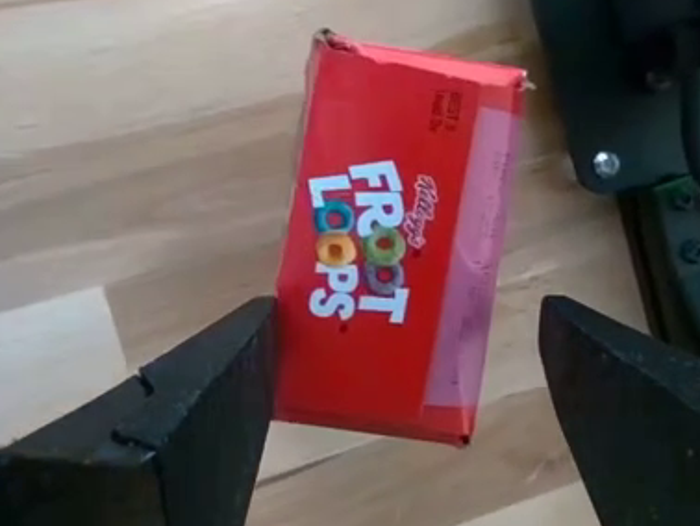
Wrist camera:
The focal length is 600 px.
[request] I'd like to know the vertical offset, gripper frame, from my fingers' line to the red box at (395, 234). [centimetres]
[reply] The red box is 1.5 cm up.
[request] What's the horizontal offset of the red box from the tool tip in this view? [centimetres]
[reply] For the red box: 0.4 cm to the left.
